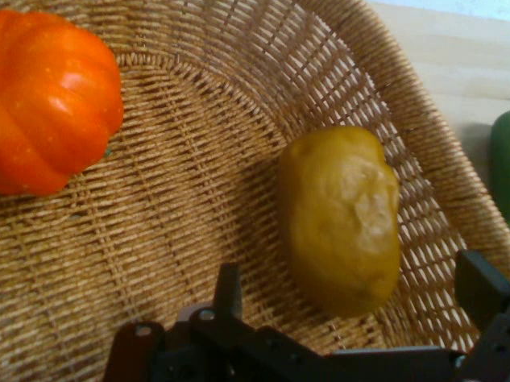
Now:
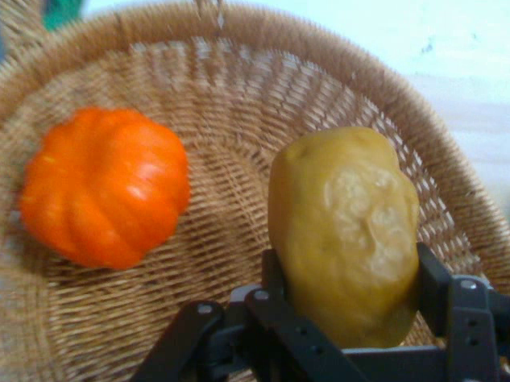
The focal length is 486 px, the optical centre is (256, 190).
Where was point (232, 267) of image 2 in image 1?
[172, 197]
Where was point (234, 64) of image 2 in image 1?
out of view
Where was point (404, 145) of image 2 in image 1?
[357, 67]
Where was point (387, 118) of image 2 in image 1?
[339, 37]
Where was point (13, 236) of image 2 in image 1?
out of view
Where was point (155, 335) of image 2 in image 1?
[86, 271]
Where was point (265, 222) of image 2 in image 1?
[208, 149]
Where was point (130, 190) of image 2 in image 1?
[52, 101]
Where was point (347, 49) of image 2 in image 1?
out of view
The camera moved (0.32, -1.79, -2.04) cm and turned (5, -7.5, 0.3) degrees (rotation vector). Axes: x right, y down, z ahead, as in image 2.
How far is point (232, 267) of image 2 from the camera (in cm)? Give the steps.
Match in image 1: (172, 197)
Lens distortion: small
Without the rotation = (172, 197) rotated by (-5, 7.5, -0.3) degrees = (236, 240)
Parallax in y = 240 − 267 = -27 px
Pixels from centre = 240 − 190 = 50 px
Depth = (focal length × move down − pixels from centre × move ahead) ÷ parallax = (486 × (-1.79) − 50 × (-2.04)) ÷ (-27) = (-869.94 − (-102)) ÷ (-27) = -767.94 ÷ (-27) = 28.4 cm
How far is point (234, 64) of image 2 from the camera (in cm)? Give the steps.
Match in image 1: out of view, so can't triangulate
Estimated depth ≈ 30.1 cm
